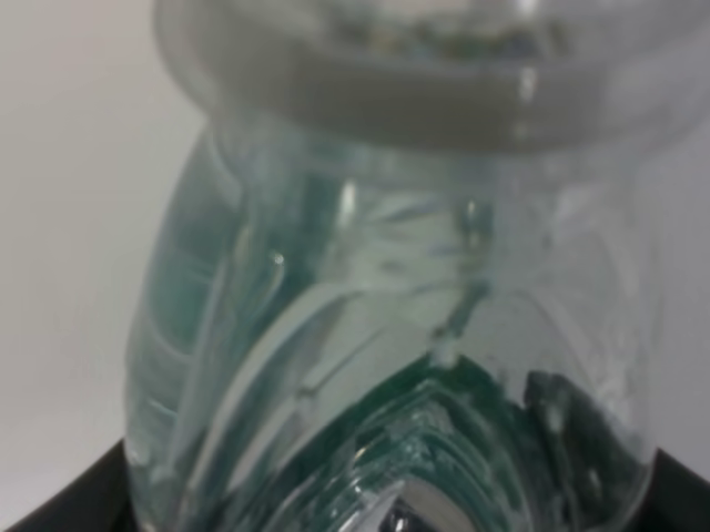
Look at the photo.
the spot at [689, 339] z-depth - 29.5 cm
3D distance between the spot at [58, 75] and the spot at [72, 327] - 11.3 cm
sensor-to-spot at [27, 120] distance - 20.5 cm
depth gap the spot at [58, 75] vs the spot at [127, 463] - 10.1 cm
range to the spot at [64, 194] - 23.4 cm
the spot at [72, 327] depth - 27.7 cm
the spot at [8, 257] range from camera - 23.0 cm
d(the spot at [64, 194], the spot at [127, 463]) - 15.6 cm
